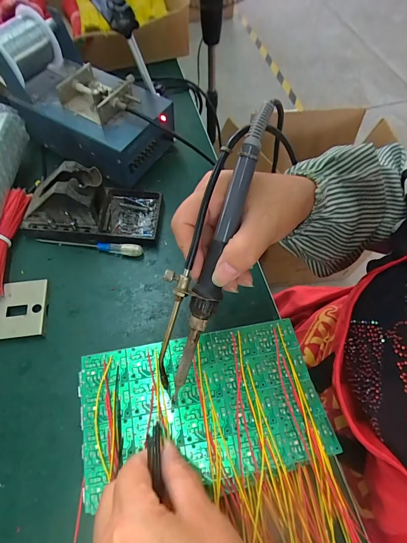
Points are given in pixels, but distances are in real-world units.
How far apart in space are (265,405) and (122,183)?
0.327 metres

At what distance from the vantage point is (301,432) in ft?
0.751

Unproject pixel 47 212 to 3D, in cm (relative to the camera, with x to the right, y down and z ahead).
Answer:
(-17.8, -6.8, 35.9)

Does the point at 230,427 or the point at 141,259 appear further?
the point at 141,259

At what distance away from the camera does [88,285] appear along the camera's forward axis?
0.358 m

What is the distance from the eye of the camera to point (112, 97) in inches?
15.00

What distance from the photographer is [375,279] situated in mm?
256

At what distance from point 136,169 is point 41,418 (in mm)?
303

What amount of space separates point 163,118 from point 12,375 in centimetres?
34.7

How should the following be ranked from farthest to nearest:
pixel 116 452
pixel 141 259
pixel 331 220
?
1. pixel 141 259
2. pixel 331 220
3. pixel 116 452

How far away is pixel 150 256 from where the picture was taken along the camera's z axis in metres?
0.379

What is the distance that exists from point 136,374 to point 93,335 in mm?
104

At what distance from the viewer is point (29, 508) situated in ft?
0.849

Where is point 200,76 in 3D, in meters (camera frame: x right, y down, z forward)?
(-0.010, -0.751, 1.209)

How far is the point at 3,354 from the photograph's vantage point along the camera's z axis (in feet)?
1.035

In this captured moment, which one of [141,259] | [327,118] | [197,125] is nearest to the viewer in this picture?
[141,259]

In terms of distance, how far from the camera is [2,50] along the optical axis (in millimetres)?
349

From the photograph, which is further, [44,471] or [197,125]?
[197,125]

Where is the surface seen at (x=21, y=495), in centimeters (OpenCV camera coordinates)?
(-15.2, 18.7, 26.3)

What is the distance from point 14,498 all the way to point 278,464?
221 millimetres

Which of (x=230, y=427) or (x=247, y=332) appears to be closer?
(x=230, y=427)

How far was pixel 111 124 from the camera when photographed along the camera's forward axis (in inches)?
15.37

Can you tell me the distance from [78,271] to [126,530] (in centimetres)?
27.5
